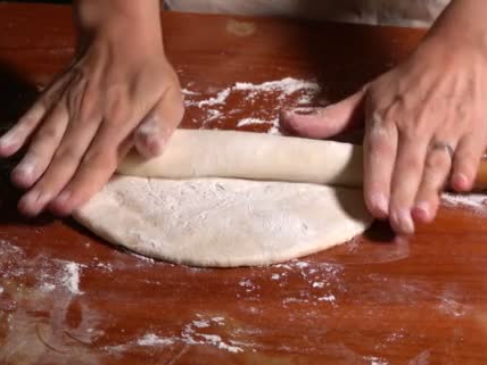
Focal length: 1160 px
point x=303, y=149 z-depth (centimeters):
99.8
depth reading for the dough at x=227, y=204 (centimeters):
97.6
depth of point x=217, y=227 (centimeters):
95.1
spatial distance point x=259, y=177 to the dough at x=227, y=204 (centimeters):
4.2
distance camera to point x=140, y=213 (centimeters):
96.7
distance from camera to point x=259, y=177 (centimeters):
100.1
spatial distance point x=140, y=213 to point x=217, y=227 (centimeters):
6.9
